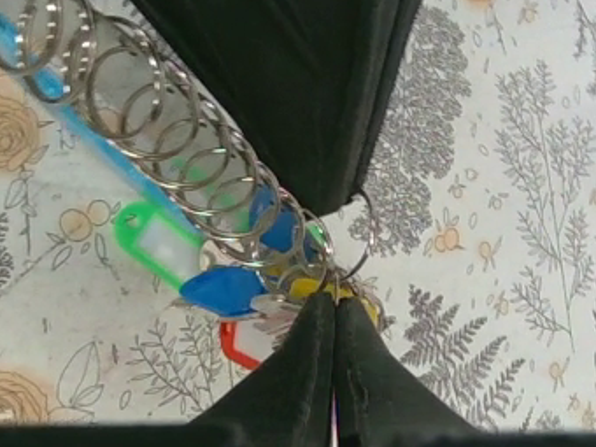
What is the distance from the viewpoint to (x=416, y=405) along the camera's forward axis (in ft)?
0.284

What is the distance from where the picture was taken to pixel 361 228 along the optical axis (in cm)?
32.5

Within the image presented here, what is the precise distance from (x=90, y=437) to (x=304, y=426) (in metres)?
0.048

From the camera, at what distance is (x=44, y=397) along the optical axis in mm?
259

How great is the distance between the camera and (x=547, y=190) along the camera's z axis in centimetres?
38.3

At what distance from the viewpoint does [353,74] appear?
0.427 ft

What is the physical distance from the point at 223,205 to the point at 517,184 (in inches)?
10.54

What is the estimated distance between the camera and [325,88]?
0.443ft

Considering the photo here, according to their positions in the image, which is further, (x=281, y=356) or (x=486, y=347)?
(x=486, y=347)

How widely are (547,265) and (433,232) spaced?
0.276 ft

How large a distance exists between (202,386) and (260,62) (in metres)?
0.182

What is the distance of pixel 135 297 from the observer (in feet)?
0.904

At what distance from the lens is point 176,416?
28.2 cm

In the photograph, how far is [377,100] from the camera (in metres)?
0.142

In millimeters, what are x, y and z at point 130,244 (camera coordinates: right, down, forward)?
(-66, 8, 275)

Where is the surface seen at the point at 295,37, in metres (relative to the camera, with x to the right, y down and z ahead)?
(0.000, -0.035, 0.131)

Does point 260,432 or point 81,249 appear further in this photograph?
point 81,249

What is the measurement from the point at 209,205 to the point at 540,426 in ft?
0.999

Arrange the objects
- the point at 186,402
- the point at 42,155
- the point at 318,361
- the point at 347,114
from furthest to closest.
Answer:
1. the point at 186,402
2. the point at 42,155
3. the point at 347,114
4. the point at 318,361

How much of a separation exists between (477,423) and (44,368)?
0.715 feet

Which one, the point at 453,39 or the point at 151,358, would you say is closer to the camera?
the point at 151,358

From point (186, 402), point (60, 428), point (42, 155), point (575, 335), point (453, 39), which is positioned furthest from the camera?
point (575, 335)

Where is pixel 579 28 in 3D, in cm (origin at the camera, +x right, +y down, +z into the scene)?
(16.7, -11.6, 39.8)
